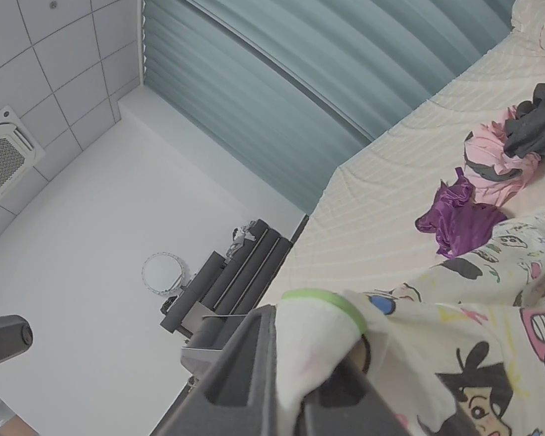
What's the depth to the surface at <63, 154>? In m, please.
Somewhere near 2.57 m.
How far from the camera would you say the surface at <461, 221> is? In m, please.
I'd estimate 0.47 m.
Distance between the surface at <461, 221> and the surface at <92, 255> please
In m, please.
That's roughly 3.39 m.
The surface at <189, 213>: more than 2.5 m from the lens or not?
yep
What depth does the camera see the surface at <322, 162> at? In m, please.
Approximately 2.38 m.
State how much farther from the camera the surface at <92, 255> is than the surface at <422, 12>. In m, please.
1.72 m.
Could you estimate how far the surface at <244, 110> is from the camera? In m, please.
The depth is 2.37 m.
